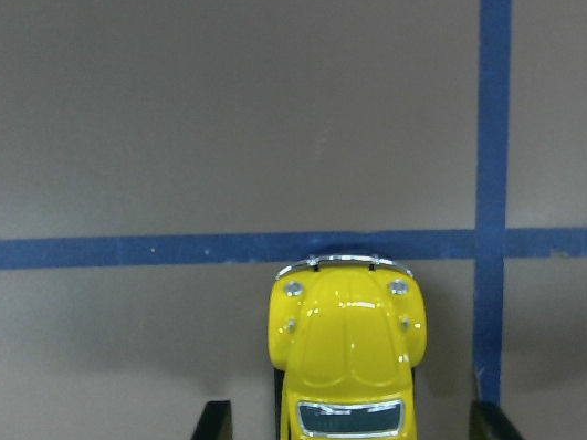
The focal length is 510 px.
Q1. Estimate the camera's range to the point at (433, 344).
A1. around 17.1 centimeters

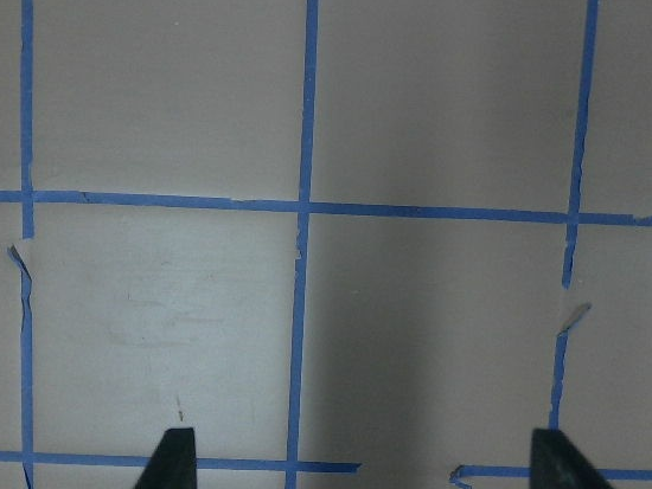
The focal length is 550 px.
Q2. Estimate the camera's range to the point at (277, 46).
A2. around 46.8 centimeters

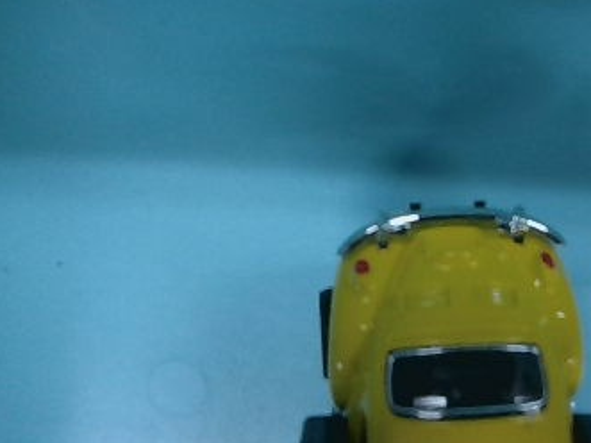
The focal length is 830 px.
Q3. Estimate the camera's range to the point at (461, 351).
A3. around 13.3 centimeters

